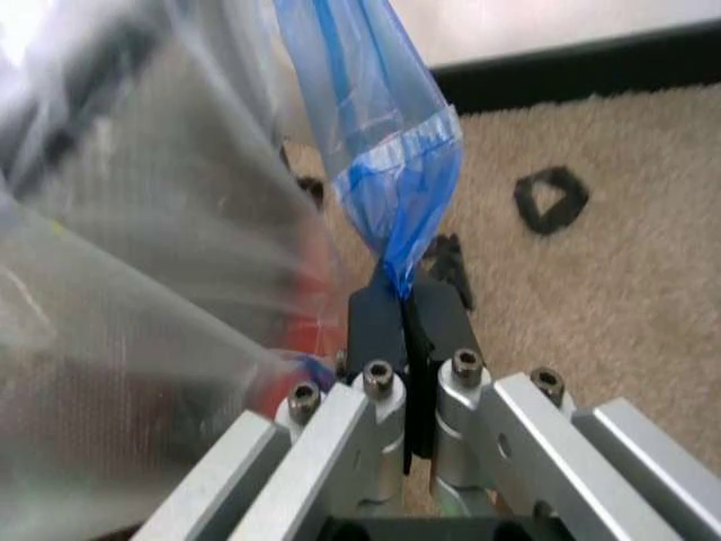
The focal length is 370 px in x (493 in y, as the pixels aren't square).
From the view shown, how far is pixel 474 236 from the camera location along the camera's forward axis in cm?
35.8

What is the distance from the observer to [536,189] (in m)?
0.363

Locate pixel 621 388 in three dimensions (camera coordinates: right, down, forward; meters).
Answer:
(0.188, 0.061, 0.257)

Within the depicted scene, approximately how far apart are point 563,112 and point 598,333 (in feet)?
0.683

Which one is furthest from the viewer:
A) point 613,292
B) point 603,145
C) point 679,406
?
point 603,145

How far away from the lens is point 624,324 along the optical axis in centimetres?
28.1

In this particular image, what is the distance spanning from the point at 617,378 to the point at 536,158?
0.189 metres

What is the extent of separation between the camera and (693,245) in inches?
11.61

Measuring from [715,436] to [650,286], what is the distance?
9.3 cm

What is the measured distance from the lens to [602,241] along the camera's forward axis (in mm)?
319

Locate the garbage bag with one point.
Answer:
[134, 225]

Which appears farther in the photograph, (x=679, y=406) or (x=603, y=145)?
(x=603, y=145)

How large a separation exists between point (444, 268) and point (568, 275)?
10.5 cm

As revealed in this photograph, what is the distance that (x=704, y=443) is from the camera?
0.228m

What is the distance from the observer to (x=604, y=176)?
0.350 metres

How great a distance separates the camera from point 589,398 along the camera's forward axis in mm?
260

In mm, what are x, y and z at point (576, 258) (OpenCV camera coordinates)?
(192, -10, 318)

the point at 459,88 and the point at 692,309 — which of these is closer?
the point at 692,309
